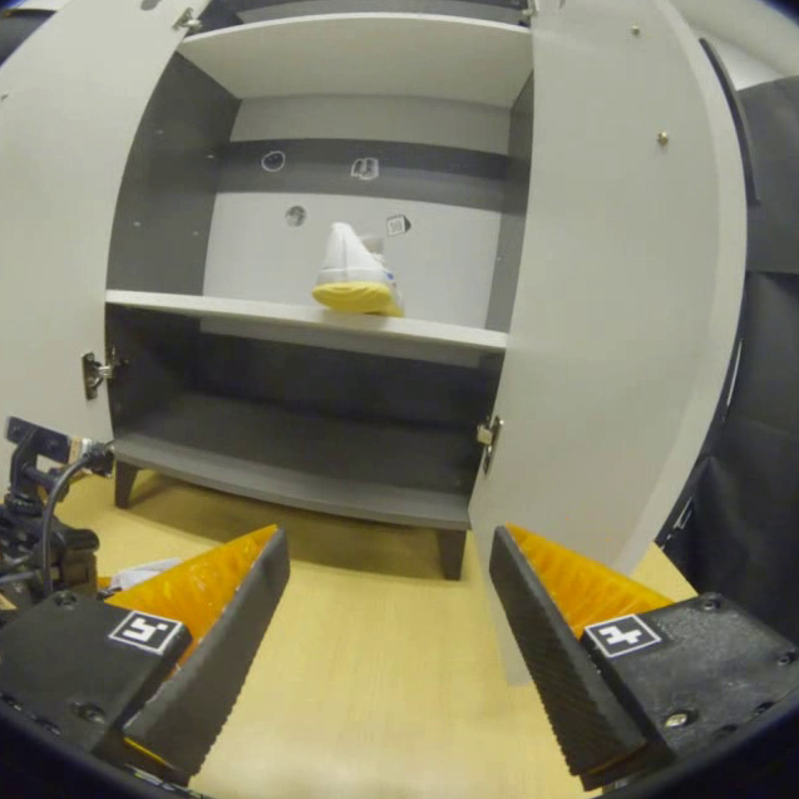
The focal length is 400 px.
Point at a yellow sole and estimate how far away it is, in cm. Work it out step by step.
Location: (343, 296)
Edge pixels: (315, 299), (393, 299)
Size in pixels = 393 - 315 = 78 px
Real size ~ 6.5 cm
Distance from the camera = focal length * real size / size in pixels = 400 * 6.5 / 78 = 33.3 cm
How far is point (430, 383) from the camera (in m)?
0.62
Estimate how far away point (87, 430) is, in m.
0.38
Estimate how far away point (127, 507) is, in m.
0.45
